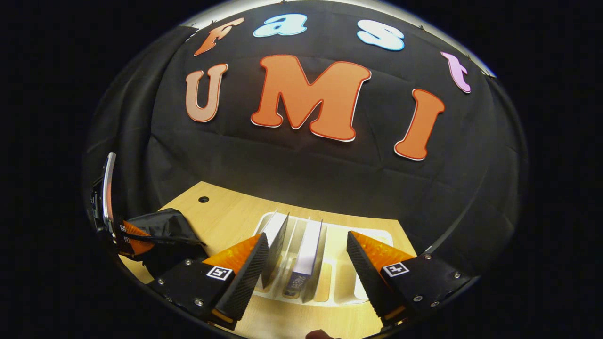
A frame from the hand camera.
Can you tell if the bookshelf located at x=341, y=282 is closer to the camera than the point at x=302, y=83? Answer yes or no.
Yes
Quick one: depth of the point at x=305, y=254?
The point at x=305, y=254 sits about 19.5 centimeters away.
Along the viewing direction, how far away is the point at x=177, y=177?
It's roughly 74.8 centimeters from the lens.
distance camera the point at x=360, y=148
Close to 47.2 centimeters.
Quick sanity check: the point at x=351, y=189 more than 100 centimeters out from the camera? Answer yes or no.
No
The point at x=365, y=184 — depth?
54.9 centimeters from the camera.
